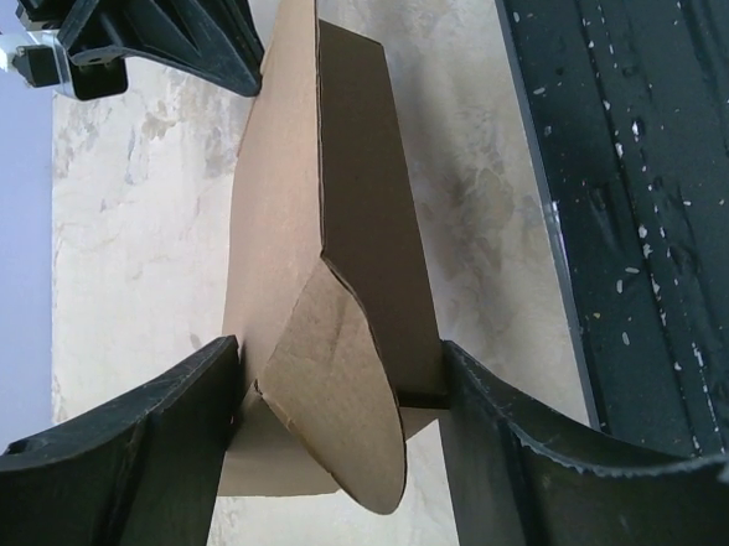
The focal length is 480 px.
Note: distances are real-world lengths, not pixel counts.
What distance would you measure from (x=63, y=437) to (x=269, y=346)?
54 millimetres

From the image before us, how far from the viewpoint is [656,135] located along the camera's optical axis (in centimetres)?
21.7

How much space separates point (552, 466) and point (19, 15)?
32.2 centimetres

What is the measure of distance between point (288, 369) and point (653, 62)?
21.9 cm

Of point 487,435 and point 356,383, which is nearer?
point 487,435

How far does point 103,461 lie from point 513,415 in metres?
0.067

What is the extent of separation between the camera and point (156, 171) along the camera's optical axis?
1.697 ft

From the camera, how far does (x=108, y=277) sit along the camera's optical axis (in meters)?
0.575

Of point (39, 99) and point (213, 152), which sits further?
point (39, 99)

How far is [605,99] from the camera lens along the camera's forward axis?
0.766 feet

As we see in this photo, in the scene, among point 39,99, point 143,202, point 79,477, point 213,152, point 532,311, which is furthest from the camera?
point 39,99

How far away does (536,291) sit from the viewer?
25.1 cm

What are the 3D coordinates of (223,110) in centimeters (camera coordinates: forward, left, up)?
(44.5, 13.1, 15.1)

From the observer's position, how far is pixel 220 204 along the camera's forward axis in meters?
0.437

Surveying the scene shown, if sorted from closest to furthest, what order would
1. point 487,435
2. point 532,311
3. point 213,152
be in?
point 487,435
point 532,311
point 213,152

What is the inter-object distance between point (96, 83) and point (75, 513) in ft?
1.070

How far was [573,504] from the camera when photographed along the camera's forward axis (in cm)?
5.5

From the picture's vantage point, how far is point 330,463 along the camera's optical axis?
11.8 centimetres

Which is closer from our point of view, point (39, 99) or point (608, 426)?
point (608, 426)

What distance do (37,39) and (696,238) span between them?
36.8 cm

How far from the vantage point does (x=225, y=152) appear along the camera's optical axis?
1.438 feet

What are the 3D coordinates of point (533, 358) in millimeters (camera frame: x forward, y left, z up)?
(249, -87, -44)

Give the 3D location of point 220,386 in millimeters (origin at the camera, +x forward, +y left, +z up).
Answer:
(126, 38, -30)
